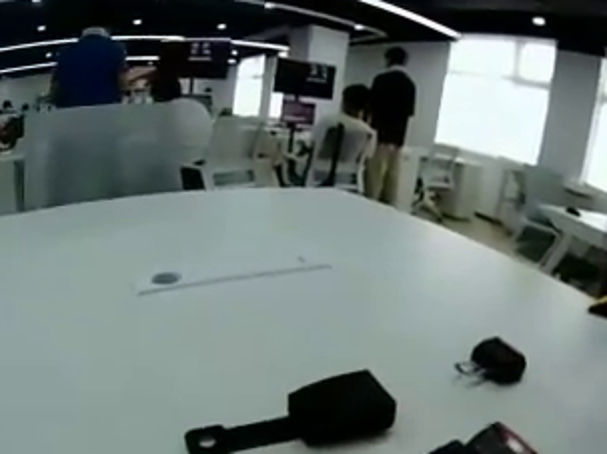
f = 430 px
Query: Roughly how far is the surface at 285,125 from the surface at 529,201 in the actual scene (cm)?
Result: Approx. 219.9 centimetres.
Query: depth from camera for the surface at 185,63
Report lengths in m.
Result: Approx. 3.257 metres.
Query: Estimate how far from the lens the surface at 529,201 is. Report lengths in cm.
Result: Approx. 218.1 centimetres.
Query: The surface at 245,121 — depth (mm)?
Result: Approx. 2827 millimetres.
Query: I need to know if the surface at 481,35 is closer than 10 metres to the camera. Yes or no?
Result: Yes.
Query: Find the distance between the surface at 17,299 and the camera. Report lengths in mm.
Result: Approx. 458 millimetres.
